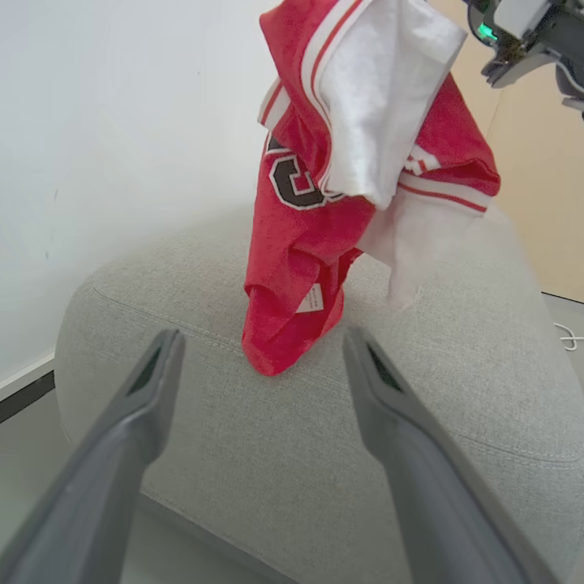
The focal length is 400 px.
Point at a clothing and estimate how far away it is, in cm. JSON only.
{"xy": [377, 185], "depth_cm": 24.1}
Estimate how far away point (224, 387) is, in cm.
35.9
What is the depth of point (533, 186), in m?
1.337
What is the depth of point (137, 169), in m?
0.763
